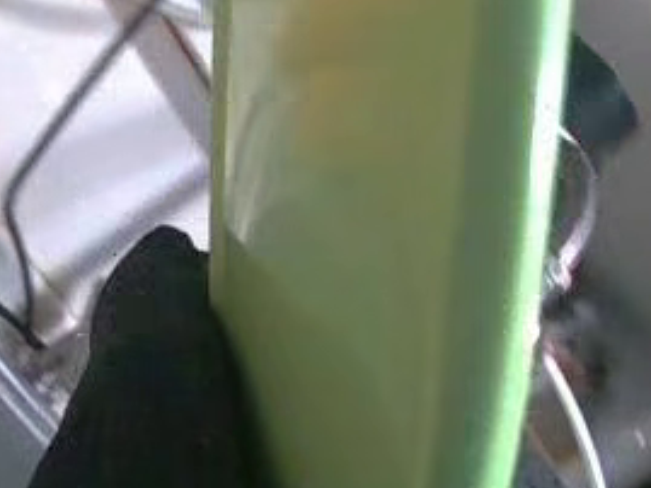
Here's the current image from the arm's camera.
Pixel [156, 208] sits 67.1cm from the camera.
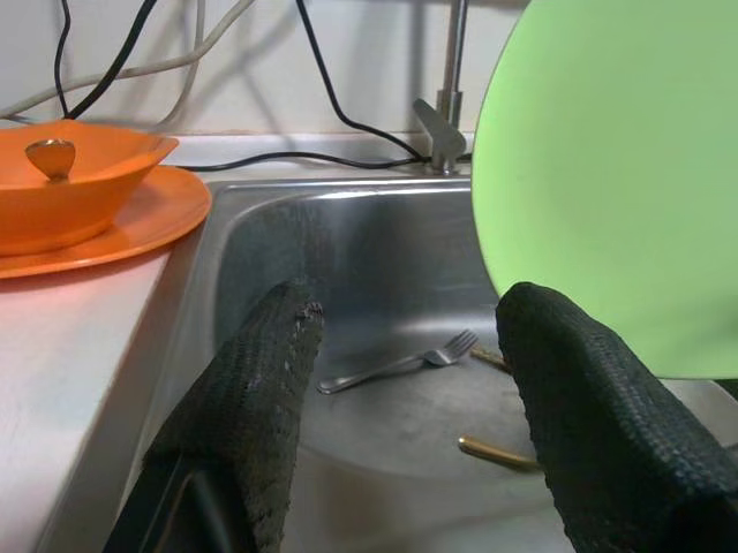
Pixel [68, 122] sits 39.0cm from the camera.
